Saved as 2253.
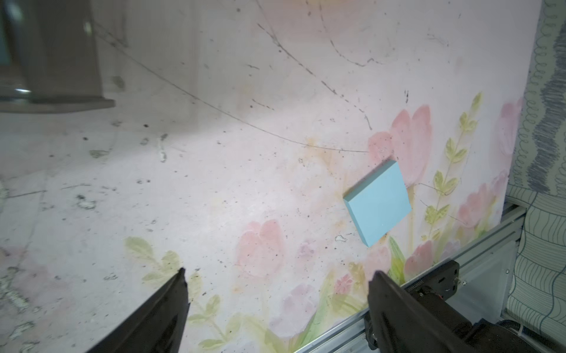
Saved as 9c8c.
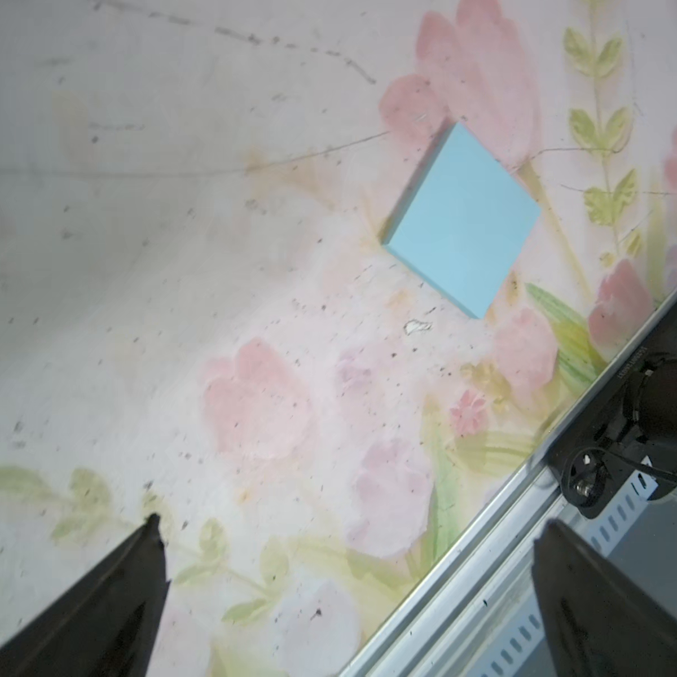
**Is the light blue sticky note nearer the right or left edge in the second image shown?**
Right.

